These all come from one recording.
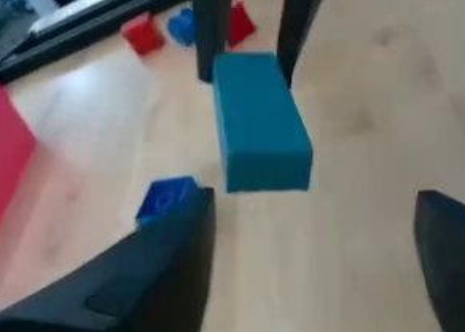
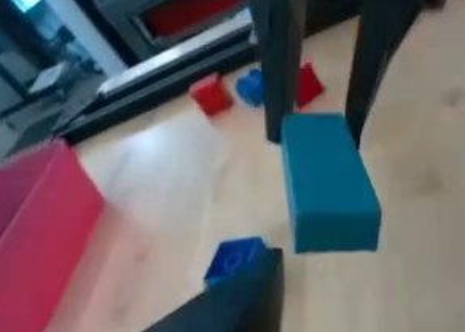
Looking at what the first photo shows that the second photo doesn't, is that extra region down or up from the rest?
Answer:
down
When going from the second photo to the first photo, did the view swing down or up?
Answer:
down
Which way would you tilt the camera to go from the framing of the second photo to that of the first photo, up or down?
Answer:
down
